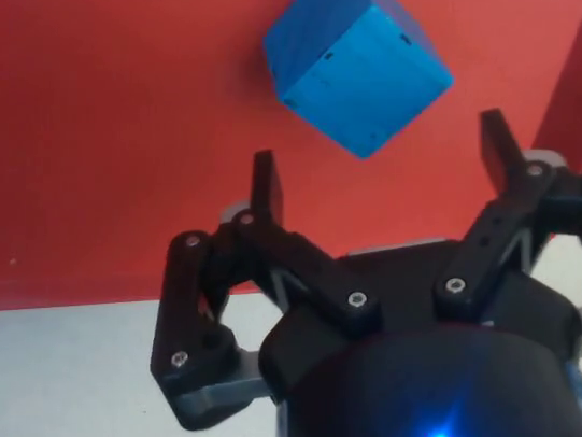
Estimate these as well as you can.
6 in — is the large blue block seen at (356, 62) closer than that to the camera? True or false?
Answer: false
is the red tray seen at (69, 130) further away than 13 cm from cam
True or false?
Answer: true
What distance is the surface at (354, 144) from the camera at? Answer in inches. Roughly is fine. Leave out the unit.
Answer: 11
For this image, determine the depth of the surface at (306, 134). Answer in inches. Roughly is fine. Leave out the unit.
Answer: 13
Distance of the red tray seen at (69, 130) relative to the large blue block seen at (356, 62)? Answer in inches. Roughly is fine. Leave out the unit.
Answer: 6
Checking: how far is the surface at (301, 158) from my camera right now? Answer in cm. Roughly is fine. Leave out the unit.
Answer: 34
